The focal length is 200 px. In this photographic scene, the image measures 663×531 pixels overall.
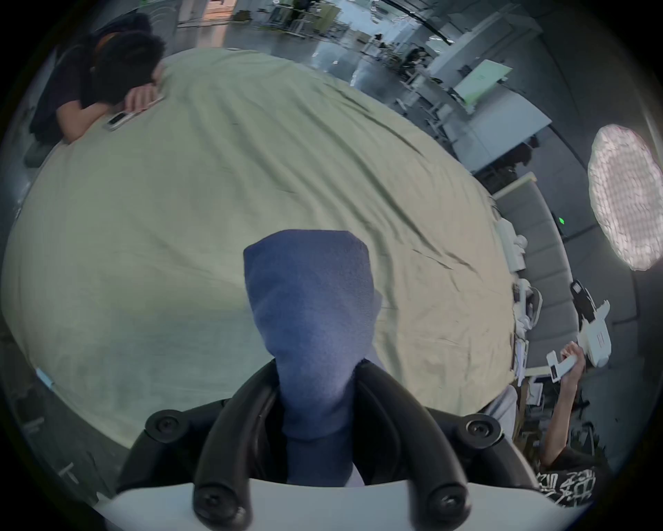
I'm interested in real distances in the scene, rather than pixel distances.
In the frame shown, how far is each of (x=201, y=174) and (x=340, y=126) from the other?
1.189 ft

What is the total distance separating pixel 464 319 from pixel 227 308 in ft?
1.609

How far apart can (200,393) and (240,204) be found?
0.242 metres

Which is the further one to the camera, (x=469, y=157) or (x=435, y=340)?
(x=469, y=157)

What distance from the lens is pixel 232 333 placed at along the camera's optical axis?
0.632 feet

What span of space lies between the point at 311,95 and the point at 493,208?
118.4 centimetres

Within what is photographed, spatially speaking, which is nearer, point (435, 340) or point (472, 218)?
point (435, 340)

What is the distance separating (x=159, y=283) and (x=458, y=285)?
570 millimetres

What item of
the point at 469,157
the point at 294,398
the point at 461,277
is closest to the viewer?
the point at 294,398

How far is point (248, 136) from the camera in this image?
0.932 ft

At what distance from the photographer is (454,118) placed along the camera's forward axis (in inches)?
106.62

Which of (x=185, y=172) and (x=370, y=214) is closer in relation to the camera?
(x=185, y=172)

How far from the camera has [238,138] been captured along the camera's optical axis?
0.898 feet

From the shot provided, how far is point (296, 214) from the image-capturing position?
0.910 feet

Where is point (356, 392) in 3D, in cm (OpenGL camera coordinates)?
(1.0, -5.4, -7.2)

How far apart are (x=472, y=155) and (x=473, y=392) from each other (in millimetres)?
3383

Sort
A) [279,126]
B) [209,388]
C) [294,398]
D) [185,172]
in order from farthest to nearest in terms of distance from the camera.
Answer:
[279,126] → [185,172] → [209,388] → [294,398]

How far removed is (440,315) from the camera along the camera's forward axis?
35.7cm

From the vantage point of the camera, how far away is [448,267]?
418 mm

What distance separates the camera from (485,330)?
44.6cm

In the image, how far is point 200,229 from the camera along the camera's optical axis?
208 millimetres

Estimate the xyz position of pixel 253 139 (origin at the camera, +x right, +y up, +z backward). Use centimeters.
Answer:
(-14.0, 22.7, -28.6)

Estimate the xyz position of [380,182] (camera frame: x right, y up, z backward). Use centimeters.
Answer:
(10.6, 18.3, -39.6)
